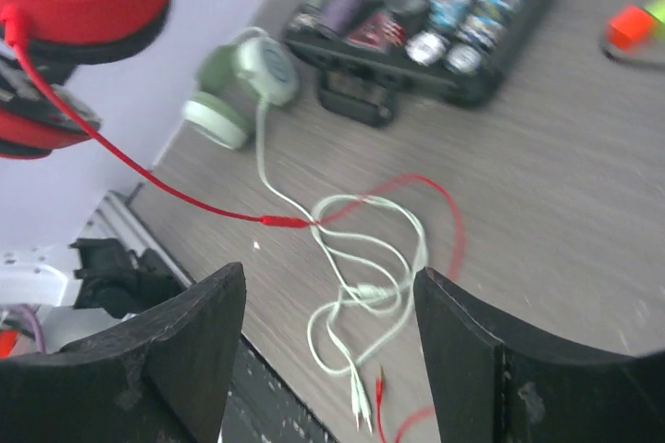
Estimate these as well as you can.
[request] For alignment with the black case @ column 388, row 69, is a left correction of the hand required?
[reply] no
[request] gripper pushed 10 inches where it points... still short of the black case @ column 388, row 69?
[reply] yes
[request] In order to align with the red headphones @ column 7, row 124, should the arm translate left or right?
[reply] Left, judging by the image.
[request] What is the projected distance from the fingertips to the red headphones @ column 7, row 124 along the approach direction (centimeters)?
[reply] 6.7 centimeters.
